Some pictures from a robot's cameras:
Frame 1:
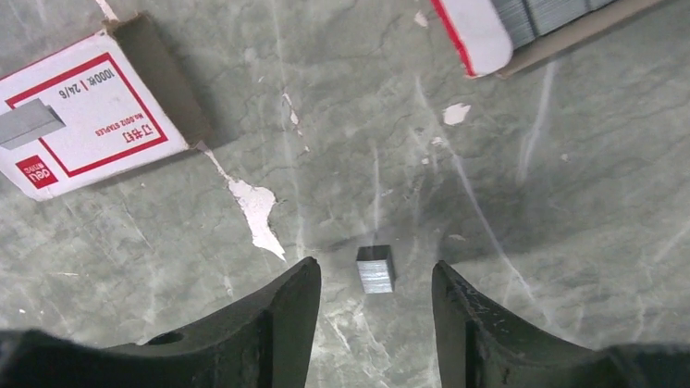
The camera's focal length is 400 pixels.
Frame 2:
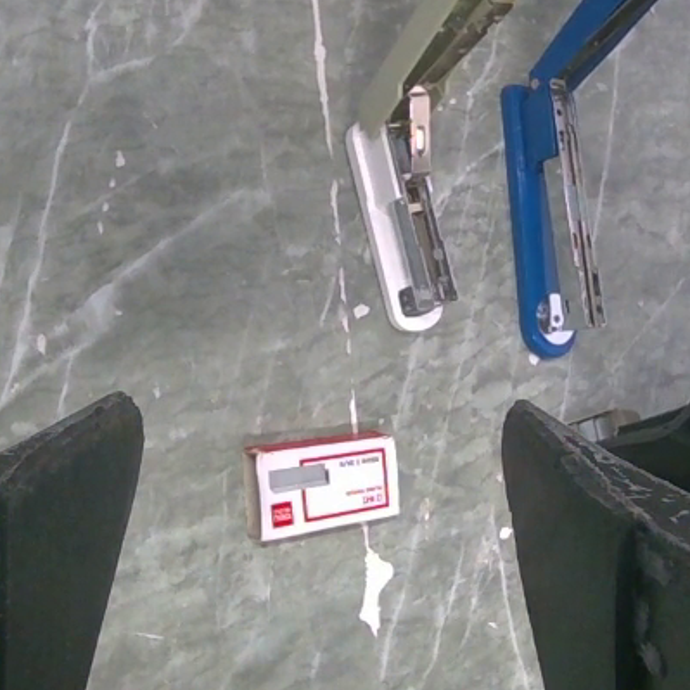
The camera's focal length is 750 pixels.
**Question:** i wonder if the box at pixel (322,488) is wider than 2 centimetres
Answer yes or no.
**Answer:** yes

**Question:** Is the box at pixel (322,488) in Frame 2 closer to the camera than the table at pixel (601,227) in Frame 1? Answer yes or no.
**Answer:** no

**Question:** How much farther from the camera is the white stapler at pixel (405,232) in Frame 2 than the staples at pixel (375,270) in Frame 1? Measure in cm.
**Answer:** 20.0 centimetres

